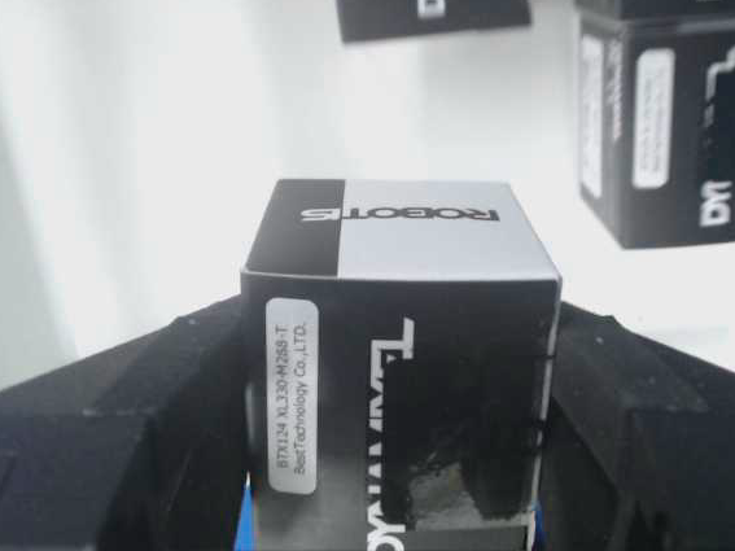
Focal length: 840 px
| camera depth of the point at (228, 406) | 5.0 inches. |
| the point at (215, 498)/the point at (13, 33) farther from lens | The point at (13, 33). |
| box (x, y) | (399, 374) |
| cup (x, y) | Cup not visible. |
